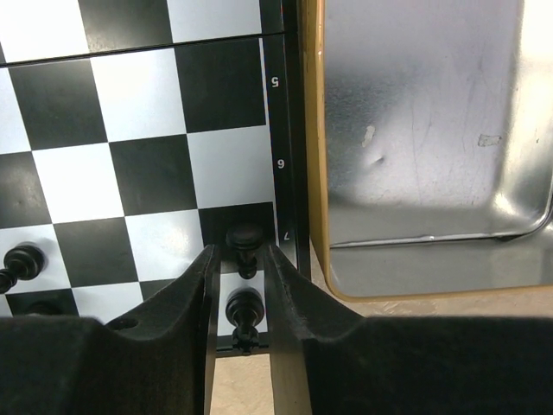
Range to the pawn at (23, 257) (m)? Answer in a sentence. From where the picture was taken, the pawn at (23, 257) is about 0.160 meters away.
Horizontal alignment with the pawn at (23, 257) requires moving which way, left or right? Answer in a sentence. Measured against the claw, the pawn at (23, 257) lies left.
